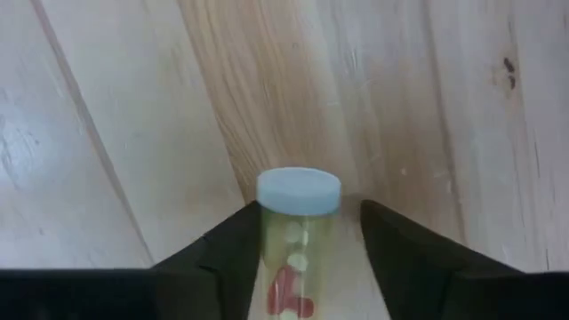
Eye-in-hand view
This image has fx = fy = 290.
how far left right up down to get on the pill bottle
I need it in centimetres.
0.6 cm to the left, 1.2 cm up
What's the range from the camera to the pill bottle (centimetres)?
9.8 cm
